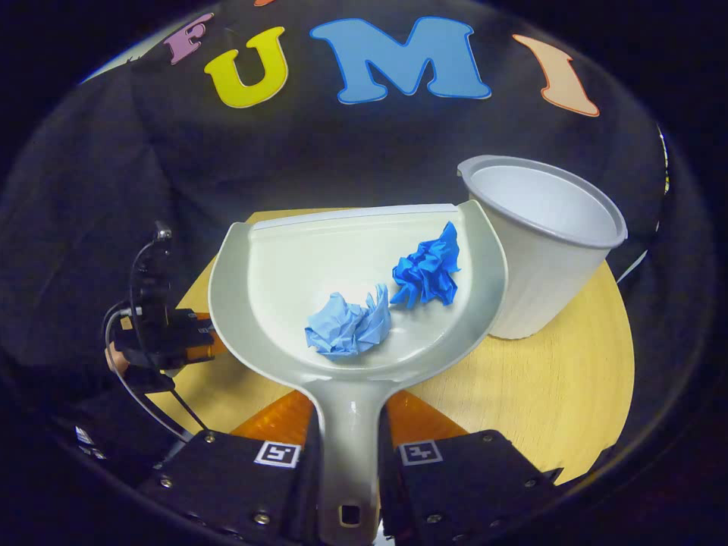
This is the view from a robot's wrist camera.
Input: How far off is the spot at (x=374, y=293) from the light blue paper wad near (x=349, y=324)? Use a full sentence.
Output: In the real scene, the light blue paper wad near (x=349, y=324) and the spot at (x=374, y=293) are separated by 3.5 cm, point to point.
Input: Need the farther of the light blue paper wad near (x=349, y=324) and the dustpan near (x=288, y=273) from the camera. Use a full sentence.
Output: Of the light blue paper wad near (x=349, y=324) and the dustpan near (x=288, y=273), the one with the larger depth is the dustpan.
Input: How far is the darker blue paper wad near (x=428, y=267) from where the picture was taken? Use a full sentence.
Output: The z-distance from the camera to the darker blue paper wad near (x=428, y=267) is 17.1 cm.
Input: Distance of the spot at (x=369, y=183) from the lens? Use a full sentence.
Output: The camera is separated from the spot at (x=369, y=183) by 47.8 cm.
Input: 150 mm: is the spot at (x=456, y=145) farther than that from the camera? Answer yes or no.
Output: Yes
